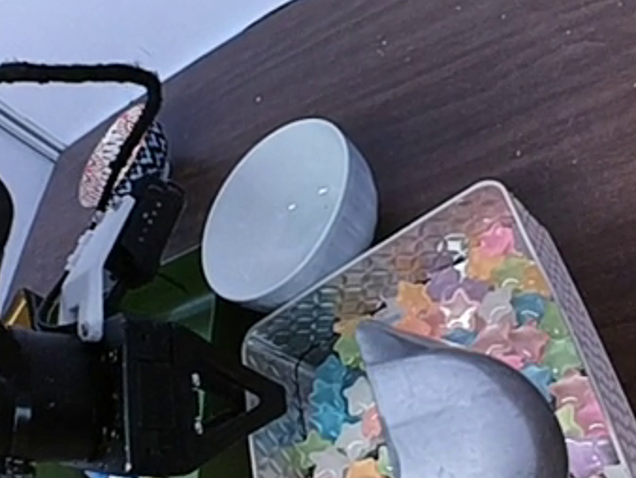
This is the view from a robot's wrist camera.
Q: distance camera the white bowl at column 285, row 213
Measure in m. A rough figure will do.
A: 0.42 metres.
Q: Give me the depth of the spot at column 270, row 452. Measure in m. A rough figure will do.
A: 0.33 metres.
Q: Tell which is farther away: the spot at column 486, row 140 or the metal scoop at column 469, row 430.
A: The spot at column 486, row 140.
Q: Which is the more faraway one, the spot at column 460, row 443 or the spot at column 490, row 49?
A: The spot at column 490, row 49.
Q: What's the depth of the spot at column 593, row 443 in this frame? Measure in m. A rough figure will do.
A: 0.24 metres.
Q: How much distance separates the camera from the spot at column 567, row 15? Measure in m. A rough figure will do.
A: 0.37 metres.
